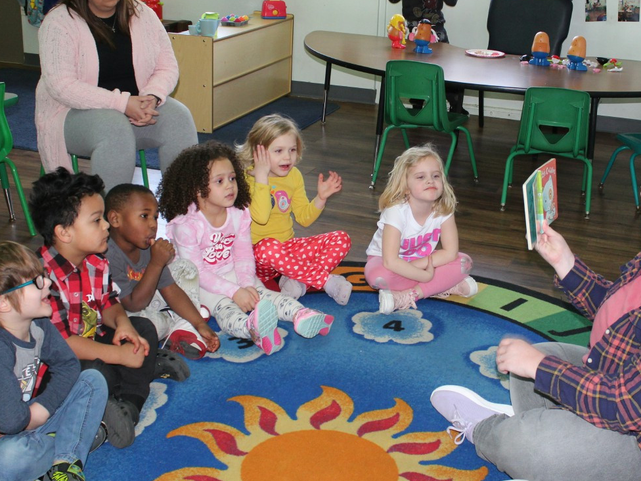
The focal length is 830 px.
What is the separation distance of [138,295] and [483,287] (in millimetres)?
1446

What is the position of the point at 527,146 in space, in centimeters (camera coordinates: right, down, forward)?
(107, -49, 426)

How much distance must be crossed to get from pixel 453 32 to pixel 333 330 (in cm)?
377

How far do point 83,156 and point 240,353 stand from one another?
1.27m

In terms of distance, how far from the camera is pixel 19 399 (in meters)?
2.01

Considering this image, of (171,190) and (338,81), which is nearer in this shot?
(171,190)

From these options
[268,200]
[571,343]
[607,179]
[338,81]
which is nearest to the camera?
[571,343]

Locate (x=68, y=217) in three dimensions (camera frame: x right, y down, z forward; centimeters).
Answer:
(-71, -6, 241)

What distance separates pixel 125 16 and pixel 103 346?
70.0 inches

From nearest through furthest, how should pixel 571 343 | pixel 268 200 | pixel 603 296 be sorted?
1. pixel 603 296
2. pixel 571 343
3. pixel 268 200

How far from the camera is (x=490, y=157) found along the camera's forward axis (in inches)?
208

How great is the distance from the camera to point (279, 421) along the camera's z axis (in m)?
2.48

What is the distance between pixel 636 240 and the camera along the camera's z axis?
157 inches

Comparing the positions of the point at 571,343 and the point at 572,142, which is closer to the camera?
the point at 571,343

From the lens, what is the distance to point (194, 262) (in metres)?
2.98

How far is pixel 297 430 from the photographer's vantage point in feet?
7.97

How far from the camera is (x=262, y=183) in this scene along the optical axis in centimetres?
322

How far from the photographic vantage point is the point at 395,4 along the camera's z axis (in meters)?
6.20

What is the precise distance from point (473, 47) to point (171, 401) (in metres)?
4.34

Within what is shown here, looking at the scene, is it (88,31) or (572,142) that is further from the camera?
(572,142)

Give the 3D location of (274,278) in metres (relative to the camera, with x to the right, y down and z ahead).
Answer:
(-0.18, 0.15, 3.34)

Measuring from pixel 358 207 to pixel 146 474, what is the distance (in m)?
2.32

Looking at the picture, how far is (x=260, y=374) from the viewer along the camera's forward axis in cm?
273
